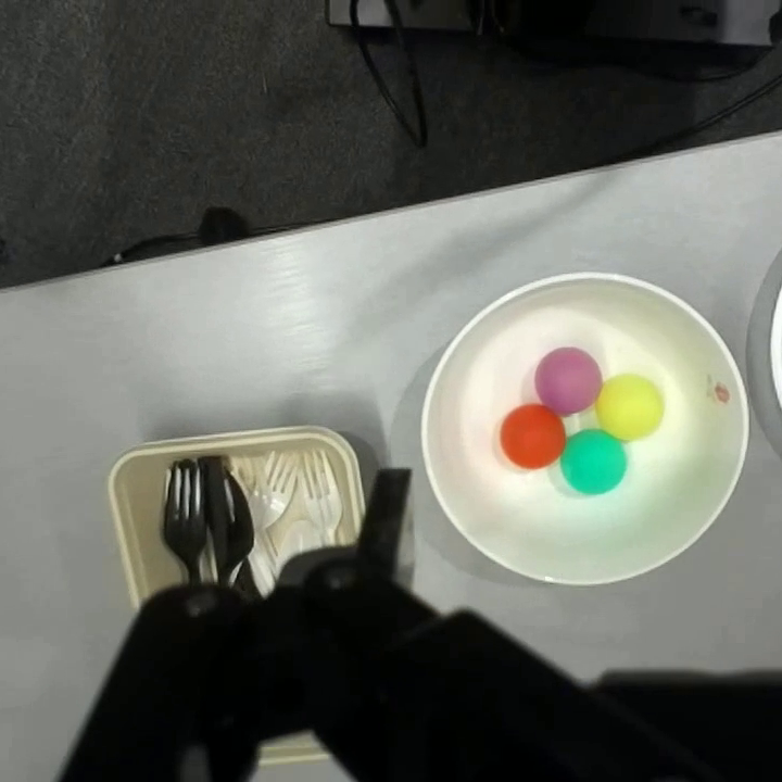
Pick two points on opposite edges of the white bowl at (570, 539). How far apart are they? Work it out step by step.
Physical span ≈ 18.2 cm
Edges: (421, 429), (747, 429)
Span in the image = 747 - 421 = 326 px
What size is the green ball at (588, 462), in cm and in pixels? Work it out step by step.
Physical span ≈ 3.9 cm
Edges: (560, 462), (626, 462)
Span in the image = 626 - 560 = 66 px
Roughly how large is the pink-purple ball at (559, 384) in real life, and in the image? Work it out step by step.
Physical span ≈ 4.0 cm
Edges: (538, 395), (598, 365)
Span in the image = √((598 - 538)² + (395 - 365)²) = 67 px
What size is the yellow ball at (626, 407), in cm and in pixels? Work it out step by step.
Physical span ≈ 3.9 cm
Edges: (595, 407), (663, 407)
Span in the image = 663 - 595 = 68 px
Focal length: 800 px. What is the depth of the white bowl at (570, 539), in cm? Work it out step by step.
Distance from the camera = focal length · physical span / span in the image = 800 · 18.2 / 326 = 44.7 cm
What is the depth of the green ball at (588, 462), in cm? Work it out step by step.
Distance from the camera = focal length · physical span / span in the image = 800 · 3.9 / 66 = 47.3 cm
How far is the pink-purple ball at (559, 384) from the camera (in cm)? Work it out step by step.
Distance from the camera = focal length · physical span / span in the image = 800 · 4.0 / 67 = 47.8 cm
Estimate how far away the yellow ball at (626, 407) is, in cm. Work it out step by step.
Distance from the camera = focal length · physical span / span in the image = 800 · 3.9 / 68 = 45.9 cm
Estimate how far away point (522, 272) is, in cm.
49.4
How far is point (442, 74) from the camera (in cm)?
121.6
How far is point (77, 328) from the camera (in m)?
0.52
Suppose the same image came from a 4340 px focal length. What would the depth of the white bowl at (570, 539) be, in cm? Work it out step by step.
Distance from the camera = focal length · physical span / span in the image = 4340 · 18.2 / 326 = 242.3 cm
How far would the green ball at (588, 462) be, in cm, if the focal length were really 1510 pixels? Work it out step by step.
Distance from the camera = focal length · physical span / span in the image = 1510 · 3.9 / 66 = 89.2 cm
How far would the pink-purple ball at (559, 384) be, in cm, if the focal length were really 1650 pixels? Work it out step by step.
Distance from the camera = focal length · physical span / span in the image = 1650 · 4.0 / 67 = 98.5 cm
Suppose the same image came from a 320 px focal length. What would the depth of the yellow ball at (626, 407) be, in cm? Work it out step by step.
Distance from the camera = focal length · physical span / span in the image = 320 · 3.9 / 68 = 18.4 cm
